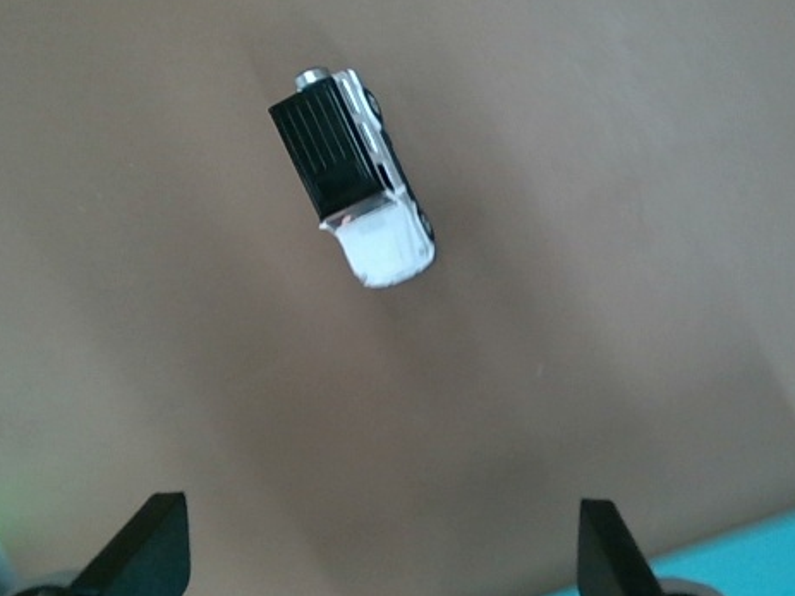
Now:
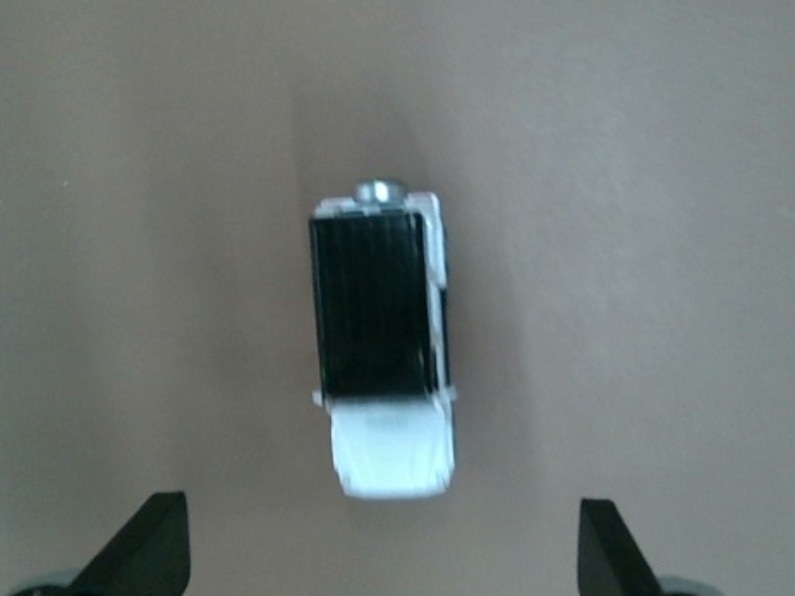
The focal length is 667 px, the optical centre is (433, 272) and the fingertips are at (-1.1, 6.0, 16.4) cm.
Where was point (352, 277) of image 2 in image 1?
[306, 135]
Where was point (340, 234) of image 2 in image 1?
[289, 110]
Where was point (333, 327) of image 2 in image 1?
[307, 171]
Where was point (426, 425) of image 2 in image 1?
[396, 216]
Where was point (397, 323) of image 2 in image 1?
[343, 153]
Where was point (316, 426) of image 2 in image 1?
[336, 252]
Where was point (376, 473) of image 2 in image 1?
[381, 265]
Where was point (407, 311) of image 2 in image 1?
[347, 143]
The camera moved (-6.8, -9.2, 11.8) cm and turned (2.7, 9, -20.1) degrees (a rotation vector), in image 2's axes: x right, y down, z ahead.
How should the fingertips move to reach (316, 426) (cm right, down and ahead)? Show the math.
In image 1: (336, 252)
Lens distortion: small
With the camera's turn undone = (336, 252) rotated by (-2.7, -9, 20.1) degrees = (236, 231)
Shift in y = 231 − 426 = -195 px
Pixels from centre = 231 − 272 = -41 px
Depth = (focal length × move down − pixels from centre × move ahead) / shift = (667 × (-9.2) − (-41) × 11.8) / (-195) = (-6136.4 − (-483.8)) / (-195) = -5652.6 / (-195) = 29.0 cm
Right of the camera = (x − centre x) × depth / focal length = (316 − 433) × 29.0 / 667 = -5.1 cm
Down from the camera = (y − centre y) × depth / focal length = (426 − 272) × 29.0 / 667 = 6.7 cm
Offset = (right, down, depth) − fingertips = (-5.1, 6.7, 29.0) − (-1.1, 6.0, 16.4) = (-4.0, 0.7, 12.6) cm
Would the fingertips close on that exact spot? no
